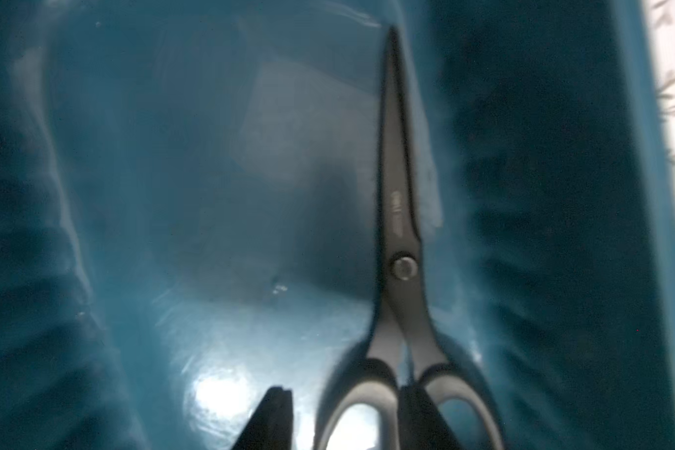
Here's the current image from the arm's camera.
[request] Where does the black-bladed scissors sit laterally compared with the fingertips? Roughly is fine. Tell me briefly.
[reply] About 2 cm right, I think.
